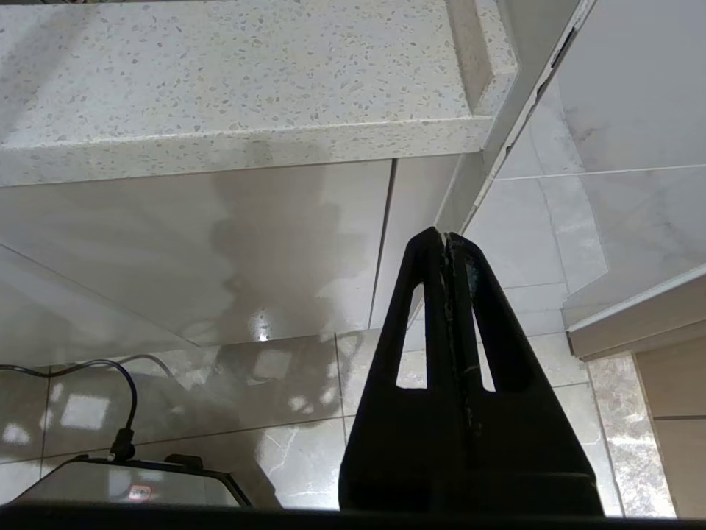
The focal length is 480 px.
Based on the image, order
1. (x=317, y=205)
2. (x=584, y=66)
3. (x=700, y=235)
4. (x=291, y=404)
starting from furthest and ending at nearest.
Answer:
(x=291, y=404) → (x=700, y=235) → (x=317, y=205) → (x=584, y=66)

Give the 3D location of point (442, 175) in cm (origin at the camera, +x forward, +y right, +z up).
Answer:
(36.8, 7.1, 7.0)

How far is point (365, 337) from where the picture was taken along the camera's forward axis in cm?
100.8

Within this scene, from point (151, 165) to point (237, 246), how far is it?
199mm

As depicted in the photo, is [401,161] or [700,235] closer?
[401,161]

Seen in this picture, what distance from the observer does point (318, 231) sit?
1.530 feet

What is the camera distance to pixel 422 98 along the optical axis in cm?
27.3

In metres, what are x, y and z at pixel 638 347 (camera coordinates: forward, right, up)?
(0.818, 0.524, -0.152)

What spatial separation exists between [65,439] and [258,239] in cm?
82.5

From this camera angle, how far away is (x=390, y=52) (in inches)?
11.18

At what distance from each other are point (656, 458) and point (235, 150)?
1058 mm

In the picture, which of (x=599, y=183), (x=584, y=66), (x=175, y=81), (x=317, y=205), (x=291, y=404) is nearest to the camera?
(x=584, y=66)

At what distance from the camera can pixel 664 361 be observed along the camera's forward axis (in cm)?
85.2

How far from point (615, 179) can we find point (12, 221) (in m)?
0.459

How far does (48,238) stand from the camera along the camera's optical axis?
421 millimetres

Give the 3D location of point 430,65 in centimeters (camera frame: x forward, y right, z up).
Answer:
(28.0, 4.7, 11.9)

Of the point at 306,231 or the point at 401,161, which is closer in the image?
the point at 401,161

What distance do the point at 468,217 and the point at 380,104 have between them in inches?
5.66

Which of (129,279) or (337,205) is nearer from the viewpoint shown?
(337,205)

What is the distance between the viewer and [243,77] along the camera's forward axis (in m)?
0.281

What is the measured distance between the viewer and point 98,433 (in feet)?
3.319

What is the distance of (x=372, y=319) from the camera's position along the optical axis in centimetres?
90.7

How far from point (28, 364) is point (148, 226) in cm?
76.2
